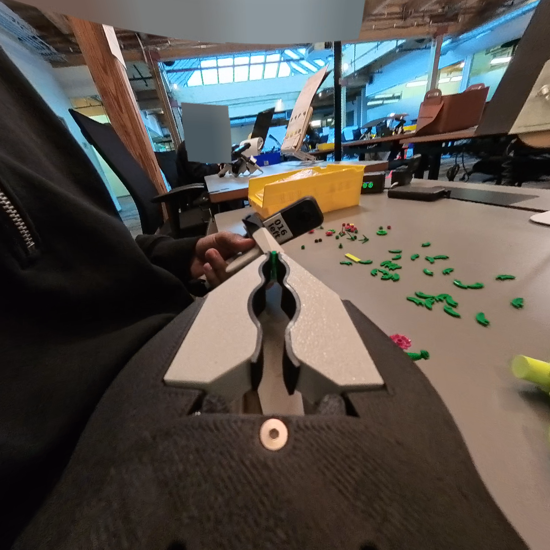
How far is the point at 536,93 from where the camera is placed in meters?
0.36

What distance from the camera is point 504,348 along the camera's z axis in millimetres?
196

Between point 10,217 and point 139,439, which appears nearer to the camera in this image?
point 139,439

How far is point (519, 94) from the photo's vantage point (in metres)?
0.38

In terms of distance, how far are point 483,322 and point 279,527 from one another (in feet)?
0.88

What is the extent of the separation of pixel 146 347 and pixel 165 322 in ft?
0.61

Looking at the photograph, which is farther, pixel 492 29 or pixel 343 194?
pixel 492 29

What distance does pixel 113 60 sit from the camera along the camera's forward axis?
1.41 m

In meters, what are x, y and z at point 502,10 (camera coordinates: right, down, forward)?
(4.799, -5.571, 4.859)

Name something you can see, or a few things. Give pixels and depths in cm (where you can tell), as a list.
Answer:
- grey table (446, 226): 43.9 cm
- yellow bin (306, 190)

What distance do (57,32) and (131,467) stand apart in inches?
254.90

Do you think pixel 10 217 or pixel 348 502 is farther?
pixel 10 217

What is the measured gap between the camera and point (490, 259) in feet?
1.04

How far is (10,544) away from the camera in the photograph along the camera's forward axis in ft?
0.35

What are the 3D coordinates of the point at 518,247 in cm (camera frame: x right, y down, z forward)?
(35.4, -4.0, 33.6)

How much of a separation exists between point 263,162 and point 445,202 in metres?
1.83

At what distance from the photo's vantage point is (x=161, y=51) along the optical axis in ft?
15.36

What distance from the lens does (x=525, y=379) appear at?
0.16 metres
